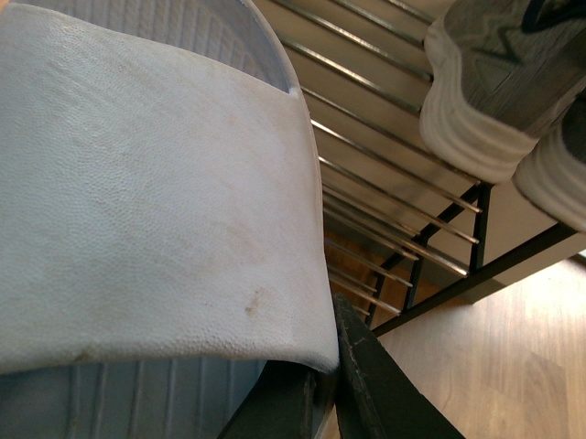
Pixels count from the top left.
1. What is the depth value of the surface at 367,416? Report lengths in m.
approximately 0.061 m
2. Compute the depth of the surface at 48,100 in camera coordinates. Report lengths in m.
approximately 0.061 m
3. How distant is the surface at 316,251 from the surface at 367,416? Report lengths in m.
approximately 0.036 m
